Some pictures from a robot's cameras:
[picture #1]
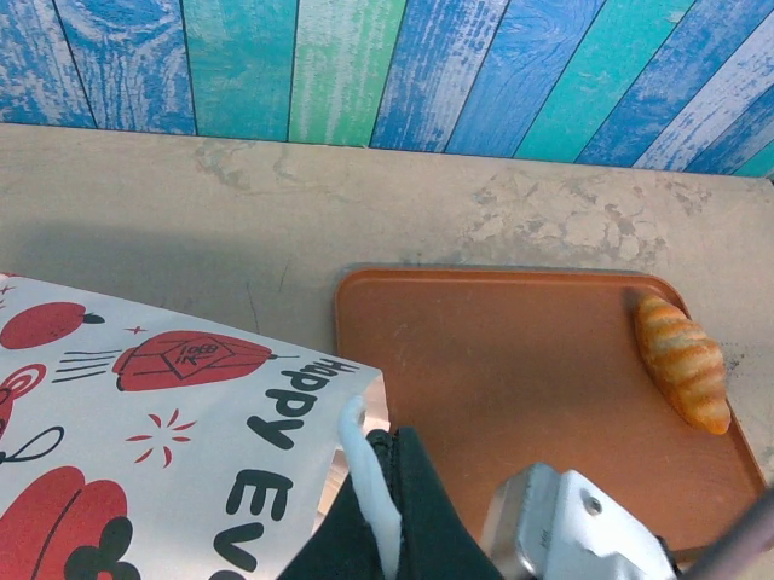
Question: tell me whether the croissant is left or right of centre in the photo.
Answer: Right

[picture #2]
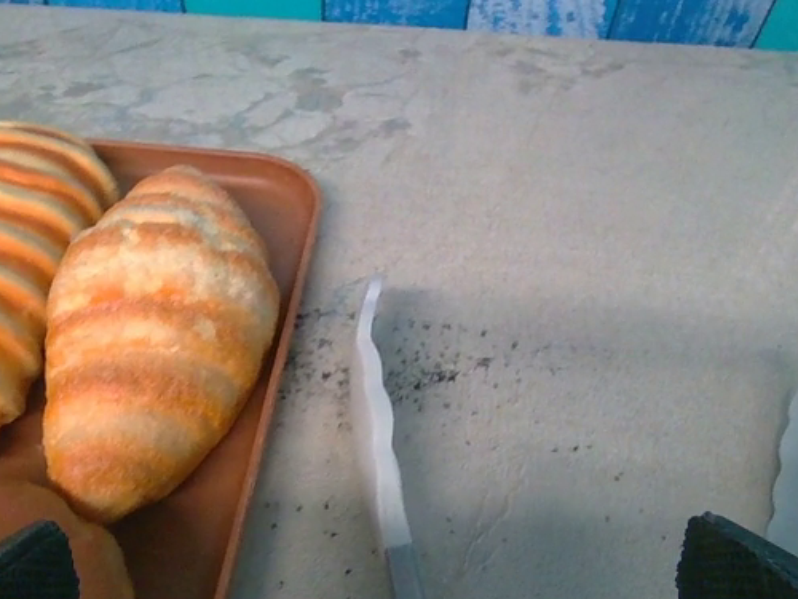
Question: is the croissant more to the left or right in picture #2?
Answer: Left

